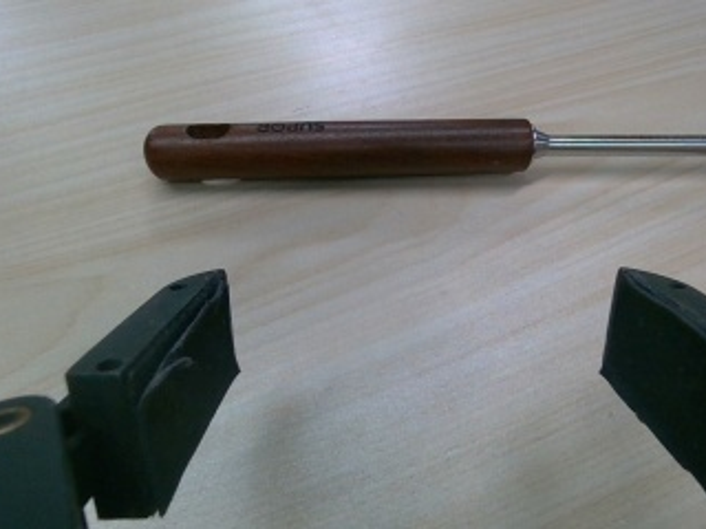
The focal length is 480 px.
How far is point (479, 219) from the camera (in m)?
0.161
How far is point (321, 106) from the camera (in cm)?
18.7
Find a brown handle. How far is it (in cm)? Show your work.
Position in the image: (332, 148)
Opposite edges: (146, 154), (532, 143)
Size in pixels = sqrt((532 - 146)^2 + (154 - 143)^2) = 386 px
Physical size: about 12.5 cm
Depth = focal length * physical size / size in pixels = 480 * 12.5 / 386 = 15.5 cm
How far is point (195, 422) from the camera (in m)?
0.078
